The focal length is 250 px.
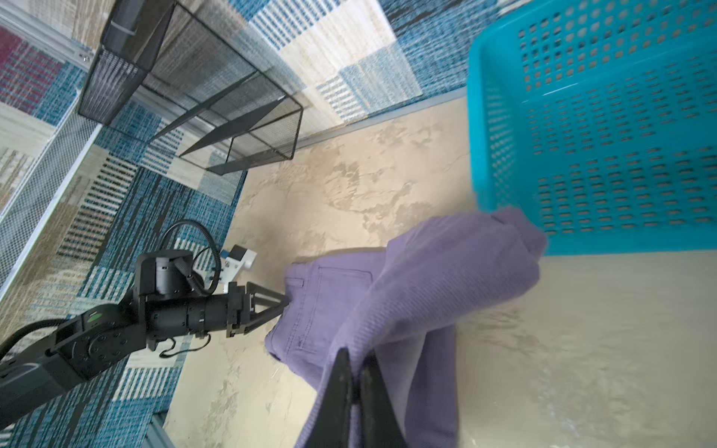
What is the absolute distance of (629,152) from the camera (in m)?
0.265

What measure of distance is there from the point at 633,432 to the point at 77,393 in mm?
958

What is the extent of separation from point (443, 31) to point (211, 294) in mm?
527

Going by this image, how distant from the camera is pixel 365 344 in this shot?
0.283 feet

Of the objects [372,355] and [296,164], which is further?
[296,164]

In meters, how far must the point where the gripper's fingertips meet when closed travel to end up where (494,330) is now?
0.259

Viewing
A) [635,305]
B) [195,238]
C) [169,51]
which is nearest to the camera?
[635,305]

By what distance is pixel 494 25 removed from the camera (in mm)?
294

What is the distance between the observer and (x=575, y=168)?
0.288m

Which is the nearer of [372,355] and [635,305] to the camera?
[372,355]

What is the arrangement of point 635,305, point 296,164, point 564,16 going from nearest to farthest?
point 635,305
point 564,16
point 296,164

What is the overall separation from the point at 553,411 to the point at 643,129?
28.4 cm

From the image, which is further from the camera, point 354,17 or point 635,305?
point 354,17

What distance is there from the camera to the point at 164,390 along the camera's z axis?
700 millimetres

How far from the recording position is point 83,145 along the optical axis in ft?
1.789

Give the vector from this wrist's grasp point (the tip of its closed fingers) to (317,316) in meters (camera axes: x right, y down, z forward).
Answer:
(-0.063, 0.099, 0.333)

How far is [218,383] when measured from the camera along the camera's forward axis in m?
0.557

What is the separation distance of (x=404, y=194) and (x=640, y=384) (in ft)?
1.029

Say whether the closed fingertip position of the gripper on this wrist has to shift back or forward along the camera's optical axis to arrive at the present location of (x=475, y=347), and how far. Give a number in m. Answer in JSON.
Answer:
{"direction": "forward", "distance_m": 0.198}

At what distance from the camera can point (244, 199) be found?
0.776 m

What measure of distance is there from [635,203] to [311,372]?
0.439 metres

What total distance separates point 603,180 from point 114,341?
614mm

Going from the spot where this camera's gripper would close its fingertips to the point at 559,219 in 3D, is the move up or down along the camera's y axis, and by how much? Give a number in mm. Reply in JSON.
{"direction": "up", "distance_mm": 53}

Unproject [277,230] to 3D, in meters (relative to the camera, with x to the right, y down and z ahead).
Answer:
(-0.187, 0.020, 0.614)

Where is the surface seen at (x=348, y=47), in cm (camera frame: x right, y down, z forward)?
(-1.0, -28.4, 43.7)

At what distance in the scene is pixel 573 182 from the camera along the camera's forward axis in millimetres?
285

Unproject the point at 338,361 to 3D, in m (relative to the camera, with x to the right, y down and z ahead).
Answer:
(-0.005, 0.043, 0.084)
